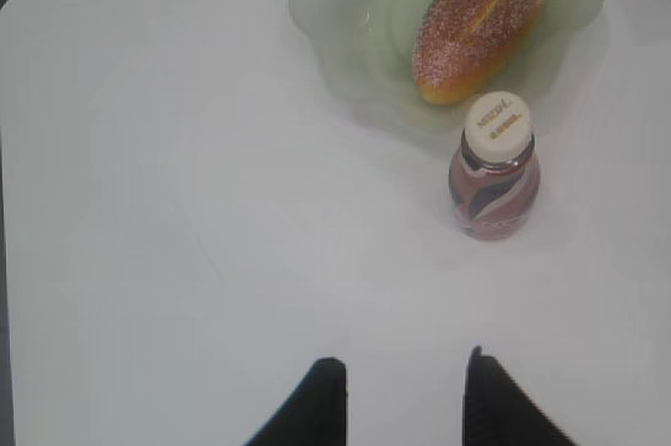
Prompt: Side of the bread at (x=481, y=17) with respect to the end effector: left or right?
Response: right

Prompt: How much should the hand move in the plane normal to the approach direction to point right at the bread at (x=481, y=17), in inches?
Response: right: 2.2 inches, then up: 2.6 inches

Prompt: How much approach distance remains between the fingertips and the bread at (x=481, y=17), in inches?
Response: 13.1 inches

